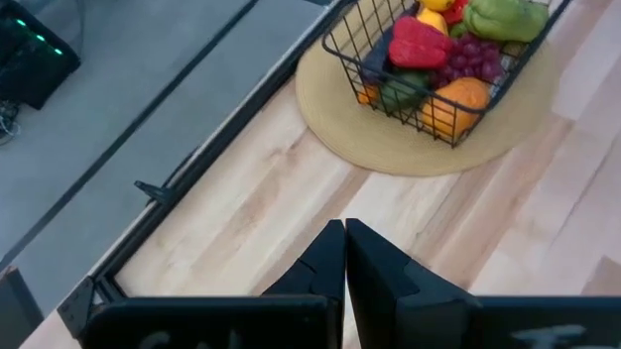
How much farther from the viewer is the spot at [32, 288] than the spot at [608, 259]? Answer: The depth of the spot at [32, 288] exceeds that of the spot at [608, 259] by 49.3 inches.
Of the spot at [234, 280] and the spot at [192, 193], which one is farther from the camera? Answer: Of the spot at [192, 193] and the spot at [234, 280], the more remote from the camera is the spot at [192, 193].
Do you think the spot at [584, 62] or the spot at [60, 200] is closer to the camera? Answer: Measured from the camera, the closer of the spot at [584, 62] and the spot at [60, 200] is the spot at [584, 62].
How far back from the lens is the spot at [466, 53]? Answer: In camera coordinates, the spot at [466, 53] has a depth of 16.9 inches.
